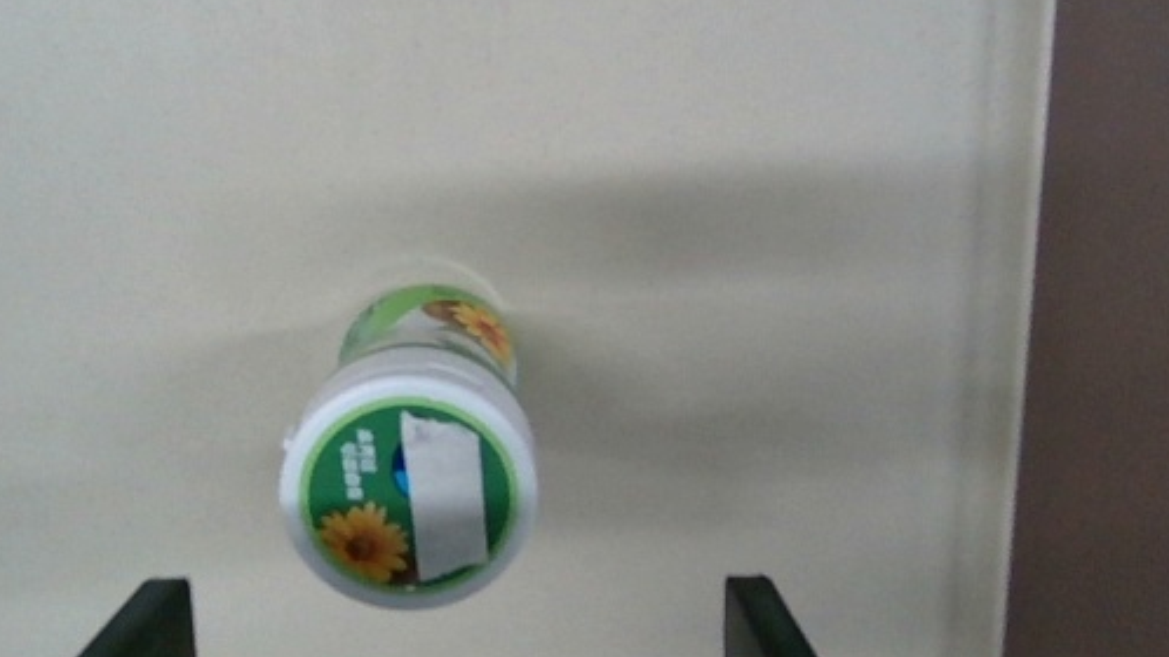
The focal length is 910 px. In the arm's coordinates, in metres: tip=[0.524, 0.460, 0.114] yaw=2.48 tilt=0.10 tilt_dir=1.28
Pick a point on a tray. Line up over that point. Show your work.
Tray: pixel (41, 130)
Spot straight below the gripper: (468, 490)
Gap right in the picture ~ -0.118 m
Gap up in the picture ~ 0.073 m
Picture right, in the arm's axes = (cos(yaw), sin(yaw)) = (cos(2.48), sin(2.48)) = (-0.789, 0.614)
Picture up, in the arm's axes = (-sin(yaw), cos(yaw)) = (-0.614, -0.789)
Move = gap right * picture right + gap up * picture up = -0.118 * (-0.789, 0.614) + 0.073 * (-0.614, -0.789) = (0.048, -0.130) m
Target = tip + move = (0.524, 0.460) + (0.048, -0.130) = (0.572, 0.330) m
Distance to move = sqrt(0.048**2 + (-0.130)**2) = 0.139 m
Lined up before moving (within 0.02 m)? 0.139 >= 0.02, so no
